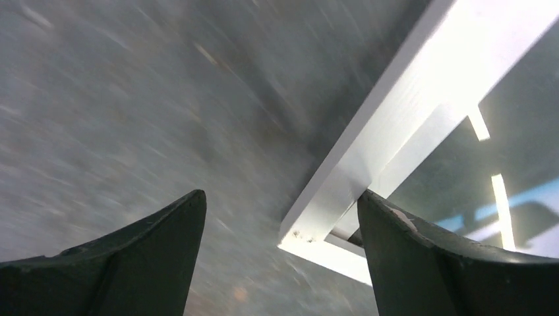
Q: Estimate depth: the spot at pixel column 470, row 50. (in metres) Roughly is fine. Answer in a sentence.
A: Along the camera's viewing axis, the spot at pixel column 470, row 50 is 0.11 m out.
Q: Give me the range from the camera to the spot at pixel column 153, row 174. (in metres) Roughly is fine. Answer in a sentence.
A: The distance between the camera and the spot at pixel column 153, row 174 comes out to 0.18 m.
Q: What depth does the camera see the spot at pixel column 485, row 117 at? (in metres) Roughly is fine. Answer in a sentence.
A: In camera coordinates, the spot at pixel column 485, row 117 has a depth of 0.13 m.
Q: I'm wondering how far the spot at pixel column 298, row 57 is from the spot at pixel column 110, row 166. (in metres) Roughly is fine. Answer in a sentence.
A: The vector from the spot at pixel column 110, row 166 to the spot at pixel column 298, row 57 has a length of 0.13 m.
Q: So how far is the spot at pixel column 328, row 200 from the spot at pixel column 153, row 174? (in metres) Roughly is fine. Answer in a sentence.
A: The 3D distance between the spot at pixel column 328, row 200 and the spot at pixel column 153, row 174 comes to 0.11 m.
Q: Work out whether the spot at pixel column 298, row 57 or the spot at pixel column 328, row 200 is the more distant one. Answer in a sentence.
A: Ranking the spot at pixel column 298, row 57 and the spot at pixel column 328, row 200 by depth, the farther comes out as the spot at pixel column 328, row 200.
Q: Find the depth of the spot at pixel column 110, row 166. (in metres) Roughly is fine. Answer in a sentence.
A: Judging by eye, the spot at pixel column 110, row 166 is 0.18 m from the camera.
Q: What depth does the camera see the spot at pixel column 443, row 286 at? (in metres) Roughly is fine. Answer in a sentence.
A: The depth of the spot at pixel column 443, row 286 is 0.07 m.
